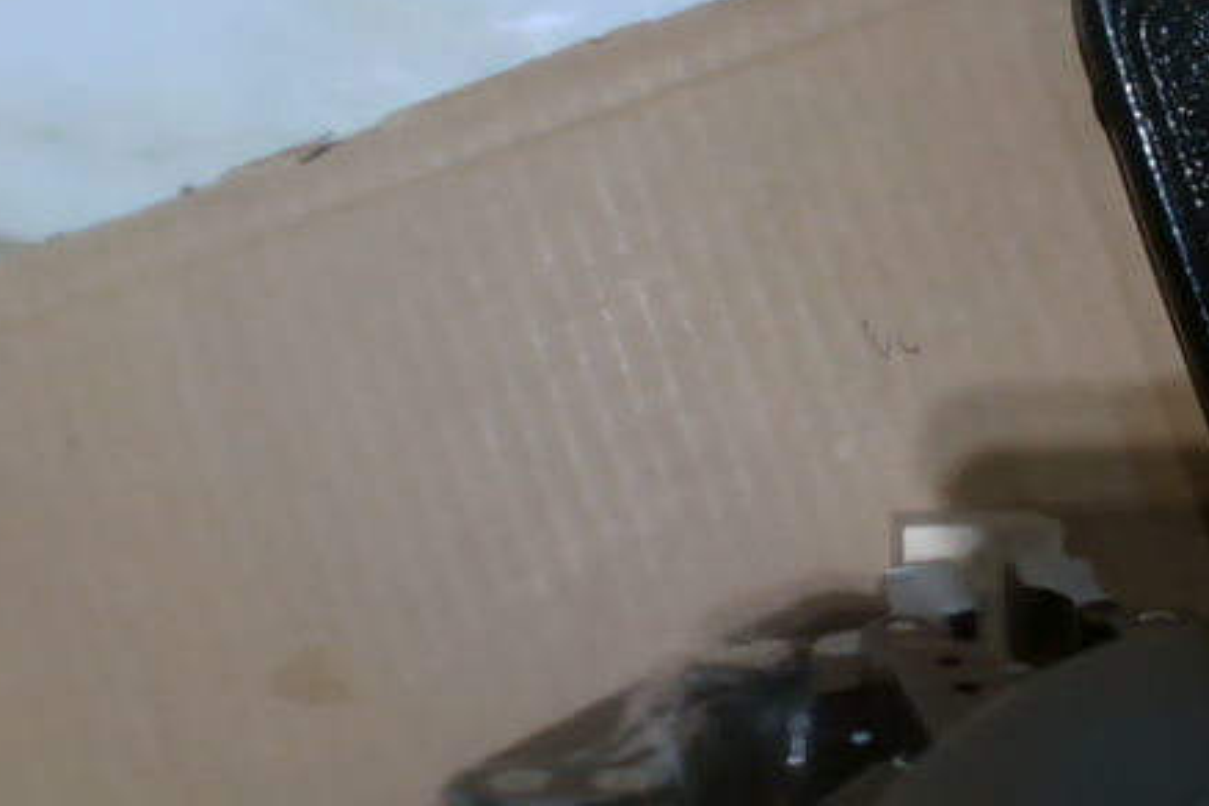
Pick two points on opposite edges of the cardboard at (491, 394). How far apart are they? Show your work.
Actual span: about 13.1 cm
Endpoints: (422, 107), (568, 711)
Span in the image = sqrt((568 - 422)^2 + (711 - 107)^2) = 621 px
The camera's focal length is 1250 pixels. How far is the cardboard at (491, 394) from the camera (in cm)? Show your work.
Depth = focal length * actual span / span in the image = 1250 * 13.1 / 621 = 26.4 cm
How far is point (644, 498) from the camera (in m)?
0.262
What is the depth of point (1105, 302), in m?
0.264
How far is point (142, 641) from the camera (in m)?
0.260
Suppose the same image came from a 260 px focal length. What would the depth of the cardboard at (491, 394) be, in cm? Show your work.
Depth = focal length * actual span / span in the image = 260 * 13.1 / 621 = 5.5 cm
